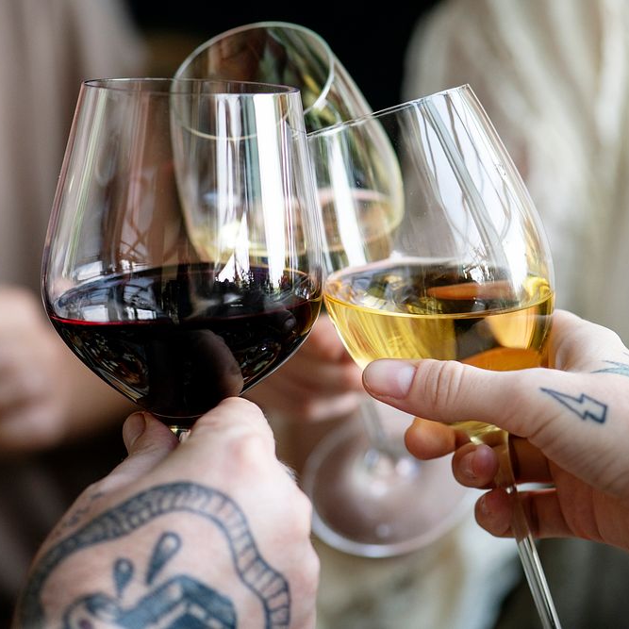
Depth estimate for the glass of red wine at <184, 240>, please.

46.4 centimeters

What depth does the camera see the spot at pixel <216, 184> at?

45.9 centimeters

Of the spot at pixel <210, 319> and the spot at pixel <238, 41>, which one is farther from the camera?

the spot at pixel <238, 41>

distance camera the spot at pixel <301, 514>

45.4 centimeters

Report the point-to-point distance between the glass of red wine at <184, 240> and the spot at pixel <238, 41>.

18.2 centimeters

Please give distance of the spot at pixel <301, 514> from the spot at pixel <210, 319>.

7.9 centimeters

